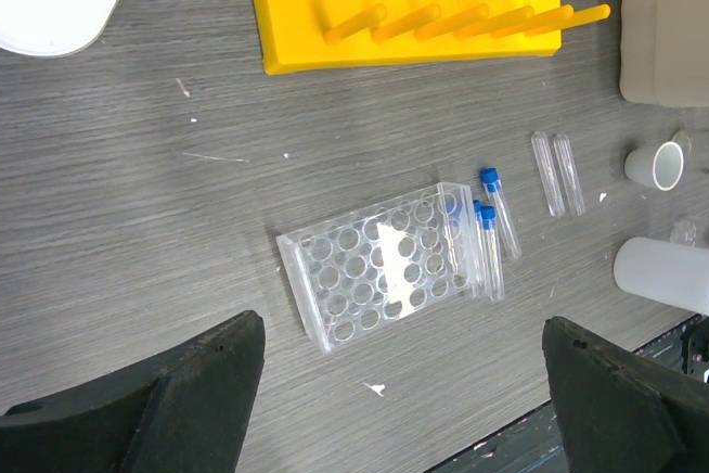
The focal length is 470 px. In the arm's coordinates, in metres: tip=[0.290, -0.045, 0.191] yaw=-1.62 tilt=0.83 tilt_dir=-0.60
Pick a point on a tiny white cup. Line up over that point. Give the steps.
Tiny white cup: at (654, 167)
Spot straight below the gripper: (269, 244)
Error right in the image ≈ 0.341 m
Error up in the image ≈ 0.050 m
Image right, in the arm's axes = (cos(yaw), sin(yaw)) = (cos(-1.62), sin(-1.62)) = (-0.049, -0.999)
Image up, in the arm's axes = (-sin(yaw), cos(yaw)) = (0.999, -0.049)
Move = error right × image right + error up × image up = 0.341 × (-0.049, -0.999) + 0.050 × (0.999, -0.049) = (0.033, -0.343) m
Goal = tip + move = (0.290, -0.045) + (0.033, -0.343) = (0.323, -0.388) m
Length of the move = √(0.033² + (-0.343)²) = 0.345 m
Lined up before moving (within 0.02 m)? 0.345 ≥ 0.02, so no
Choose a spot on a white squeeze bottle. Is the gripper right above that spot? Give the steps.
White squeeze bottle: at (695, 279)
Spot straight below the gripper: (269, 244)
Error right in the image ≈ 0.351 m
Error up in the image ≈ -0.047 m
Image right, in the arm's axes = (cos(yaw), sin(yaw)) = (cos(-1.62), sin(-1.62)) = (-0.049, -0.999)
Image up, in the arm's axes = (-sin(yaw), cos(yaw)) = (0.999, -0.049)
Move = error right × image right + error up × image up = 0.351 × (-0.049, -0.999) + (-0.047) × (0.999, -0.049) = (-0.064, -0.348) m
Goal = tip + move = (0.290, -0.045) + (-0.064, -0.348) = (0.226, -0.393) m
Length of the move = √((-0.064)² + (-0.348)²) = 0.354 m
Lined up (within 0.02 m)? 0.354 ≥ 0.02, so no
